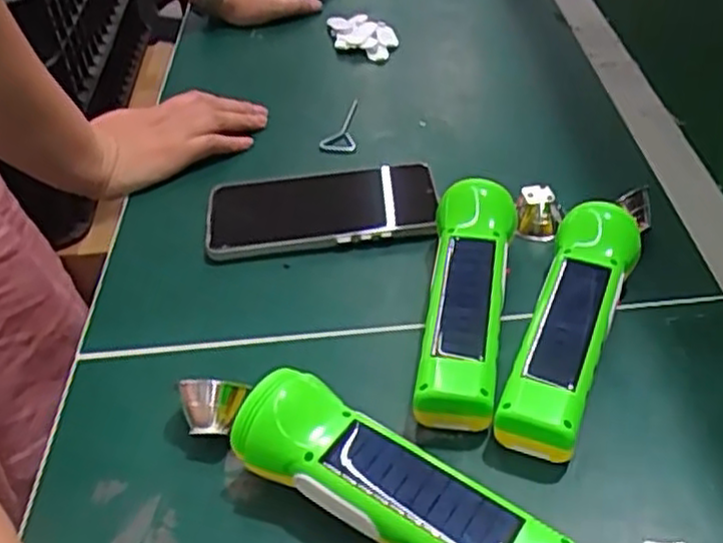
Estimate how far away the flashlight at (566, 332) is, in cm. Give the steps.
Edge pixels: (612, 202), (527, 454)
True size ≈ 15.1 cm
Size in pixels = √((612 - 527)² + (454 - 202)²) = 266 px
Focal length ≈ 740 px
Distance from the camera = focal length · true size / size in pixels = 740 · 15.1 / 266 = 42.0 cm
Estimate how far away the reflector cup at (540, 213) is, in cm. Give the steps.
Edge pixels: (540, 184), (540, 242)
True size ≈ 4.0 cm
Size in pixels = 242 - 184 = 58 px
Distance from the camera = focal length · true size / size in pixels = 740 · 4.0 / 58 = 51.0 cm
